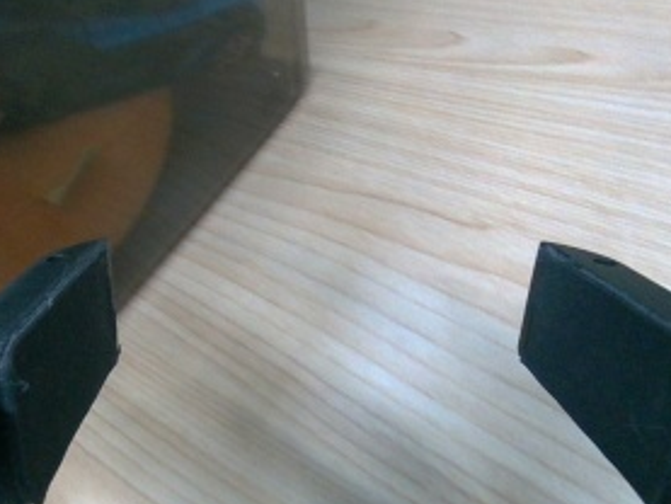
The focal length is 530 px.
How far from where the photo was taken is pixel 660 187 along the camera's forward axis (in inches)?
6.78

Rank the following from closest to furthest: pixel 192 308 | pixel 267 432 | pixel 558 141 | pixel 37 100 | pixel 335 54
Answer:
1. pixel 37 100
2. pixel 267 432
3. pixel 192 308
4. pixel 558 141
5. pixel 335 54

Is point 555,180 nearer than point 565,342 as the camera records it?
No

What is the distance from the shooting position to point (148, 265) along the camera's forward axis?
0.174 m

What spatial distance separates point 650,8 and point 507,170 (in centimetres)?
10.8

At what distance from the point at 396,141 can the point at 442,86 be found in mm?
36

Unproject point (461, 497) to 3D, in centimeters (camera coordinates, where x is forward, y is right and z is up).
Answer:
(12.5, 2.8, -5.6)

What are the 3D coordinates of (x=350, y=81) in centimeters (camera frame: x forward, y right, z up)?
(22.6, 0.5, 7.3)

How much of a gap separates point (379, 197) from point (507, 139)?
50mm

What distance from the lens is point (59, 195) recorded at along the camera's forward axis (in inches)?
5.13

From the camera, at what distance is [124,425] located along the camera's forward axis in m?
0.143

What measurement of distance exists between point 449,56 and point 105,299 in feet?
0.610

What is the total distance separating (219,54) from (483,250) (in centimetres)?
10.6

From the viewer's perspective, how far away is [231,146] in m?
0.192

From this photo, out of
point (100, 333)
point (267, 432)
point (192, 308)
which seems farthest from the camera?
point (192, 308)

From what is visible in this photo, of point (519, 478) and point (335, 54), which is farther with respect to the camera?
point (335, 54)

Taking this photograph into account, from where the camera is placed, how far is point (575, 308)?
89 mm

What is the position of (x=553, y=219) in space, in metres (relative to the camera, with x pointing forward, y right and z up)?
(0.169, 0.065, 0.010)

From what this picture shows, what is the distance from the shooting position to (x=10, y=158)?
0.404 feet

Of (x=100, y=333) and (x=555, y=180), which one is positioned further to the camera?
(x=555, y=180)

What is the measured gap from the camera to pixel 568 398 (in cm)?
9.0

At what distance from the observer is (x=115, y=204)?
155 millimetres
